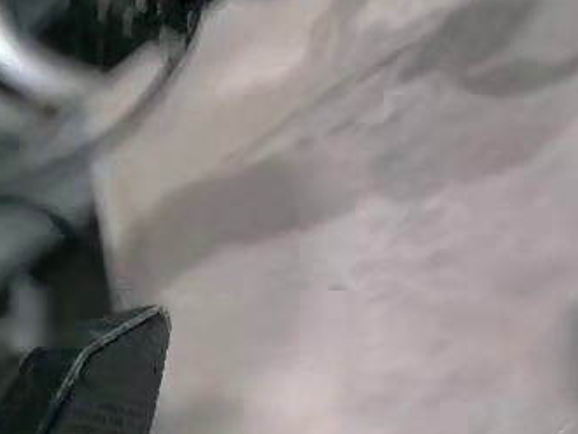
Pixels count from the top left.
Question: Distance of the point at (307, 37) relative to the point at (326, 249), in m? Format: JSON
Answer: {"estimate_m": 0.163}

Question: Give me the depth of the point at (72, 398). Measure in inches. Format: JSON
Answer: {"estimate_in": 2.8}

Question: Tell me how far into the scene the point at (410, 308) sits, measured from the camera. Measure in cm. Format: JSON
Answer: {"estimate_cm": 25.8}

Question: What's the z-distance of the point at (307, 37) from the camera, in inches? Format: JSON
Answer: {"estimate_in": 16.2}

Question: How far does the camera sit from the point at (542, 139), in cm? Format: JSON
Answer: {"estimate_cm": 27.5}

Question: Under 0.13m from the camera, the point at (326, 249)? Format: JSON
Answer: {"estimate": false}

